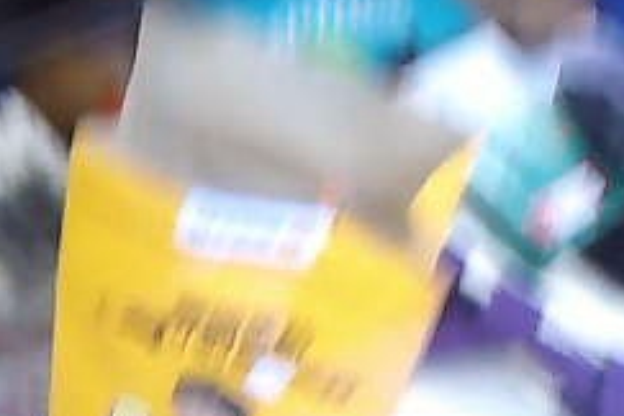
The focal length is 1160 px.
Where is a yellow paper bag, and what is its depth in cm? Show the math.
Pixel: (260, 211)
Edge pixels: (61, 251), (405, 387)
Apparent size = √((405 − 61)² + (387 − 251)²) = 370 px
Actual size ≈ 14.5 cm
Distance from the camera = focal length × actual size ÷ apparent size = 1160 × 14.5 ÷ 370 = 45.5 cm
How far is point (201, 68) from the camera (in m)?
0.497
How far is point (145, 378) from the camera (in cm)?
49.4
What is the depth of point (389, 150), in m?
0.504
